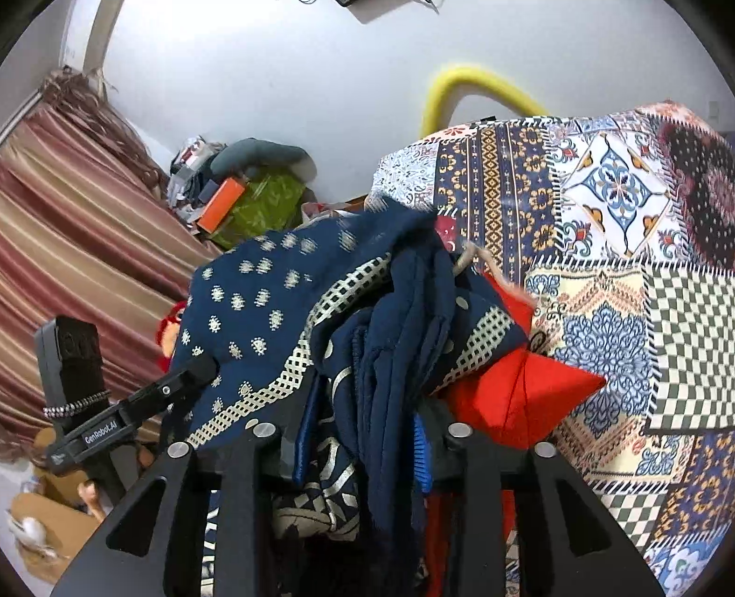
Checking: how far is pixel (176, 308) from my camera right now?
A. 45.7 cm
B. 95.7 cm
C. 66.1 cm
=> B
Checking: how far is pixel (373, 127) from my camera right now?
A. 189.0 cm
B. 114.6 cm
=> B
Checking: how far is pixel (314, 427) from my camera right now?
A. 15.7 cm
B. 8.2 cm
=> B
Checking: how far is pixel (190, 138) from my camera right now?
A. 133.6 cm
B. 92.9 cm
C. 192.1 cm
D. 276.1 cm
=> A
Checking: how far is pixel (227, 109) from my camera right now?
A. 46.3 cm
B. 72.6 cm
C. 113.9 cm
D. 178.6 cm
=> C
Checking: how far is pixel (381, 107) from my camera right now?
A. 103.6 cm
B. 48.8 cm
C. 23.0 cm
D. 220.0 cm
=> A
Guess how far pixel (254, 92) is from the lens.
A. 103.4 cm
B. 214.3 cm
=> A
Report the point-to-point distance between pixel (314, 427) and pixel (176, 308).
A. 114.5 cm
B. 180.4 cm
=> A
